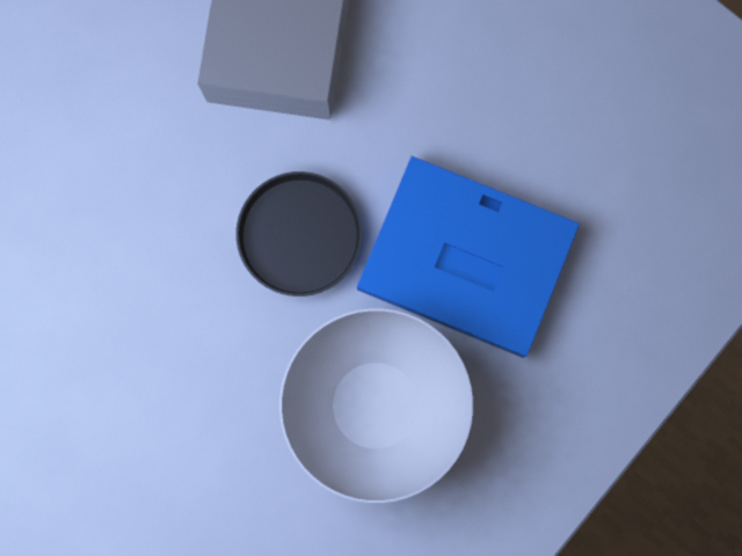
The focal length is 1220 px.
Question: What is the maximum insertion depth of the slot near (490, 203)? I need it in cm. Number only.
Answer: 1

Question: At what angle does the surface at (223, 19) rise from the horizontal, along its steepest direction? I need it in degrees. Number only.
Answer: 0

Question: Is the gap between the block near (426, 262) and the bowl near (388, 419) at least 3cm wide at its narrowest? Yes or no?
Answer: No.

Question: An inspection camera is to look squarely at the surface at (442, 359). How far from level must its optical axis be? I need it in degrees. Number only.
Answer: 24

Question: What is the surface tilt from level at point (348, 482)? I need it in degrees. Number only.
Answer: 66

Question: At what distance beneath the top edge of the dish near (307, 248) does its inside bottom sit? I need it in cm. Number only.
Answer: 1

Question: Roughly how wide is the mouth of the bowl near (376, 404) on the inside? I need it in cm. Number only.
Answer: 11

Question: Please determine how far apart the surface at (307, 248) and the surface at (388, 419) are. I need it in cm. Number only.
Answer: 12

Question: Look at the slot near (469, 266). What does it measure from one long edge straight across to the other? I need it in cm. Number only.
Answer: 2

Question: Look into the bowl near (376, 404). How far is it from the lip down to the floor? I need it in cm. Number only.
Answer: 6

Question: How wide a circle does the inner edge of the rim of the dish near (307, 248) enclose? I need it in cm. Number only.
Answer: 8

